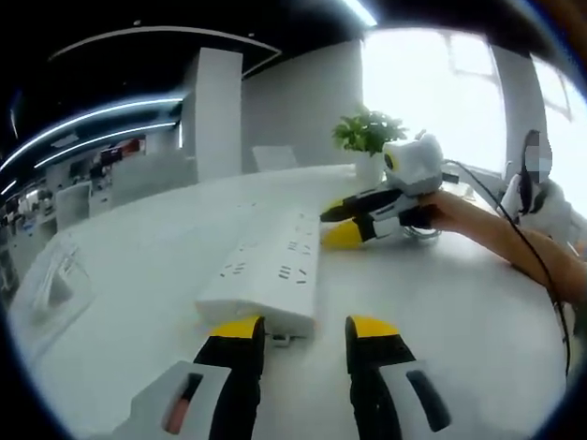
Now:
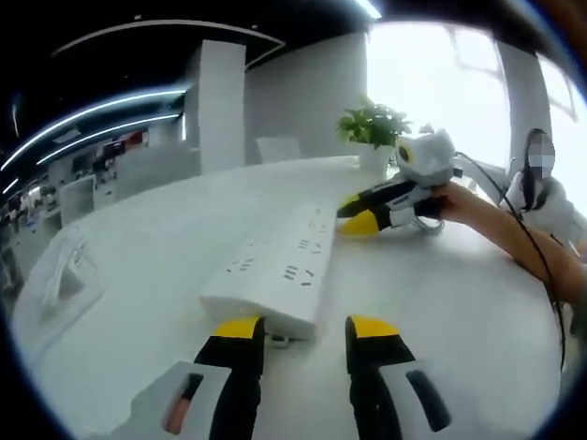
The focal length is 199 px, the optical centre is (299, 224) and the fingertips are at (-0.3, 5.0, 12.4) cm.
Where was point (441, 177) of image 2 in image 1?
[428, 185]
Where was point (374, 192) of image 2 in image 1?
[359, 198]
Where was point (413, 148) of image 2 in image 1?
[398, 155]
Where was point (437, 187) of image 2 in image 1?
[424, 196]
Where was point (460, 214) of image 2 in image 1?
[450, 223]
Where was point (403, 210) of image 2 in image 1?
[387, 220]
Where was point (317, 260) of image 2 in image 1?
[308, 260]
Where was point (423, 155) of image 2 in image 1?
[409, 163]
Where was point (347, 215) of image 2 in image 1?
[332, 219]
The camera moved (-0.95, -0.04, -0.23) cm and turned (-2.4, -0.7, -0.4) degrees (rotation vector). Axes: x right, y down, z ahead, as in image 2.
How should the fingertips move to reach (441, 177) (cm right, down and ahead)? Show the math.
Same point in image 1: (428, 185)
Lens distortion: too large to triangulate
Estimated depth ≈ 20.4 cm
Right of the camera ≈ 18.4 cm
Down from the camera ≈ -6.1 cm
Offset = (right, down, depth) − fingertips = (18.4, -6.1, 20.4) − (-0.3, 5.0, 12.4) = (18.7, -11.1, 8.0) cm
Would closing now pinch that exact spot? no
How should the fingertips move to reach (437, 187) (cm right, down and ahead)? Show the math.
Same point in image 1: (424, 196)
Lens distortion: too large to triangulate
Estimated depth ≈ 21.5 cm
Right of the camera ≈ 18.5 cm
Down from the camera ≈ -4.9 cm
Offset = (right, down, depth) − fingertips = (18.5, -4.9, 21.5) − (-0.3, 5.0, 12.4) = (18.8, -9.9, 9.1) cm
Would closing now pinch that exact spot? no
